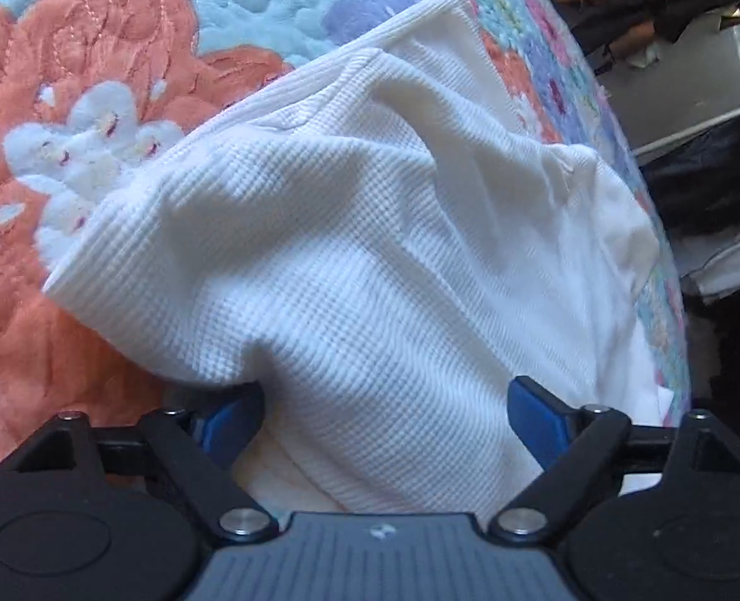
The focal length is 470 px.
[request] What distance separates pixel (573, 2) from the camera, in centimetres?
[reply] Approx. 98.0 centimeters
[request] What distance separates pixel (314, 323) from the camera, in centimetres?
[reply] Approx. 12.7 centimeters
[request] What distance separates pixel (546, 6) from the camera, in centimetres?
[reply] Approx. 70.0 centimeters
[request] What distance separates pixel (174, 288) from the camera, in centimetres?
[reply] Approx. 10.7 centimeters
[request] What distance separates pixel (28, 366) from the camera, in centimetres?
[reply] Approx. 9.5 centimeters
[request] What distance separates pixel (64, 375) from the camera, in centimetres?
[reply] Approx. 10.2 centimeters
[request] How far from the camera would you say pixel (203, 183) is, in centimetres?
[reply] Approx. 10.9 centimeters
